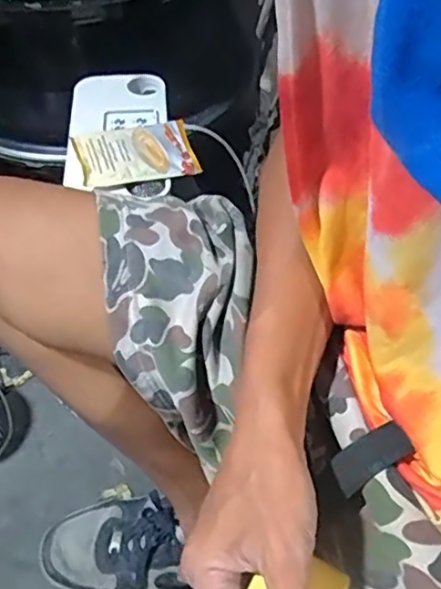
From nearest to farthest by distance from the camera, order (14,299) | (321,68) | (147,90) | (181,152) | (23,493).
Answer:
(321,68) → (14,299) → (181,152) → (147,90) → (23,493)

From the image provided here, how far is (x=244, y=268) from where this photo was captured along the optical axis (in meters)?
0.448

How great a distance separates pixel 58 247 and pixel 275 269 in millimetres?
155

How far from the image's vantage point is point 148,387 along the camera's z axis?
0.474 m

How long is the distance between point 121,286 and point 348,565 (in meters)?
0.234

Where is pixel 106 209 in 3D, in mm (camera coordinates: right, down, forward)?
(-84, -62, 442)

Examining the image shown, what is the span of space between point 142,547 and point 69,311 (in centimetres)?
31.5

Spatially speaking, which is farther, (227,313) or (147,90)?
(147,90)

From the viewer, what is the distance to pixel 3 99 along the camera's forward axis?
0.796 m

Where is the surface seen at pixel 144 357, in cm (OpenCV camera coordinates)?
(-5.7, 4.7, 44.9)

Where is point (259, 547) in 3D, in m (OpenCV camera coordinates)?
(0.020, 0.133, 0.323)

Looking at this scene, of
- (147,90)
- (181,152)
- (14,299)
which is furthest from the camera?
(147,90)

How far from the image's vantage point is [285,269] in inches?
15.79

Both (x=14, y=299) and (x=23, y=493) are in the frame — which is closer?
(x=14, y=299)

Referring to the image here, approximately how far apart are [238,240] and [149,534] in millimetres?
351

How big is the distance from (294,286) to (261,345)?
4.9cm

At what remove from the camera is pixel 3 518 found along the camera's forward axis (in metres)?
0.706

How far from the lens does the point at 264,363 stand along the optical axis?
1.182 ft

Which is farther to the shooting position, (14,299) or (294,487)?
(14,299)

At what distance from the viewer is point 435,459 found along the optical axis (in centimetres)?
35.0

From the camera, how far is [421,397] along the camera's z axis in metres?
0.354

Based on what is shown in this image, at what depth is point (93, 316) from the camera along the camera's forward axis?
45.1cm

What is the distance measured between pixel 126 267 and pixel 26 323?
0.281 feet
